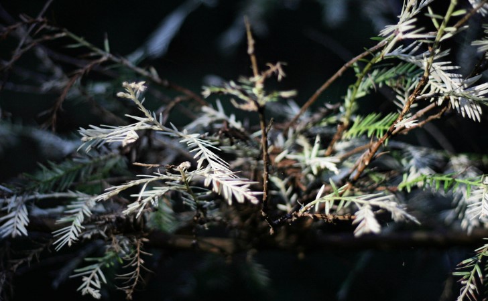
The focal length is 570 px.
closest to lens, the brown branch near 262,124 or the point at 100,172:
the brown branch near 262,124
the white sprig near 74,221 distance from viewpoint:
17.3 inches
depth reading for the thin brown stem near 330,81:
18.5 inches
distance camera to the point at 132,225:
18.5 inches
